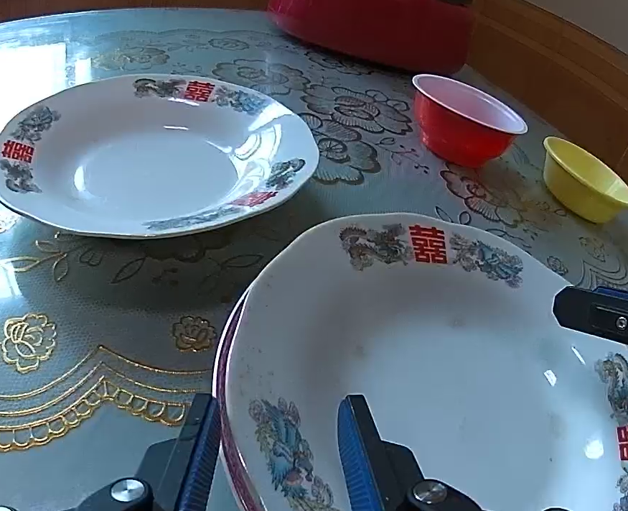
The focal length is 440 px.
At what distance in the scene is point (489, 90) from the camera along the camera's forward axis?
68.5 cm

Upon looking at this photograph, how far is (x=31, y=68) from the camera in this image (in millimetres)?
401

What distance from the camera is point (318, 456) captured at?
0.13 metres

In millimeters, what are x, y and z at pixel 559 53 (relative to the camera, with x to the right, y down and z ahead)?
(816, -675, 1186)

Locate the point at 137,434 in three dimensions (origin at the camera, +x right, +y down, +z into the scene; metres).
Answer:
(-0.069, 0.070, 0.154)

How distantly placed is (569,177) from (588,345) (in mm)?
245

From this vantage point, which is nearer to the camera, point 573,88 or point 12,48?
point 12,48

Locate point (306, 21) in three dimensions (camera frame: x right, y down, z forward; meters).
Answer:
(-0.006, -0.334, 0.567)

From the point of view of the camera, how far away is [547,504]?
0.477ft

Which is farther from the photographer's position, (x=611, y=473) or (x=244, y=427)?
(x=611, y=473)

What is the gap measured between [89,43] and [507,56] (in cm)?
140.5

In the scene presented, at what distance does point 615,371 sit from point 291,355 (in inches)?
6.73

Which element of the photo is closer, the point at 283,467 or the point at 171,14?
the point at 283,467

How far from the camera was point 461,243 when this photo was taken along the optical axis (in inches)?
8.34

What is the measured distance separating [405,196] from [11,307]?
27.6 centimetres

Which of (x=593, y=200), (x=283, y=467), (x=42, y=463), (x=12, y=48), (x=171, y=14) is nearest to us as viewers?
(x=283, y=467)

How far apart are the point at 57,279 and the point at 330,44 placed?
0.51m

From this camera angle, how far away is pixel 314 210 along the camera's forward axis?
0.29 metres

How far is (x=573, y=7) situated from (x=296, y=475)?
157.0 centimetres

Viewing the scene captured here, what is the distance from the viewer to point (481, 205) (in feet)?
1.17

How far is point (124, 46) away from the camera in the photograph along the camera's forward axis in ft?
1.59

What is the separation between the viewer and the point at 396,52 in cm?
56.8

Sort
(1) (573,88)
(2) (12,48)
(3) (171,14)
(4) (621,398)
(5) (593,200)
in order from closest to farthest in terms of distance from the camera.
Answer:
1. (4) (621,398)
2. (5) (593,200)
3. (2) (12,48)
4. (3) (171,14)
5. (1) (573,88)
